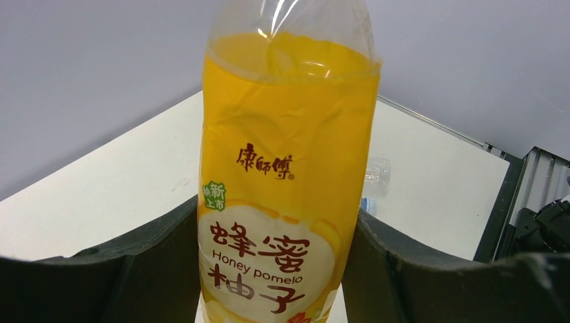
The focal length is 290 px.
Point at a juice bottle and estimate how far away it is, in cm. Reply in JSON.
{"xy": [292, 77], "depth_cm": 7.8}
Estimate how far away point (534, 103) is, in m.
0.616
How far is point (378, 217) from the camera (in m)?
0.536
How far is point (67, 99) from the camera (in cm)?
52.6
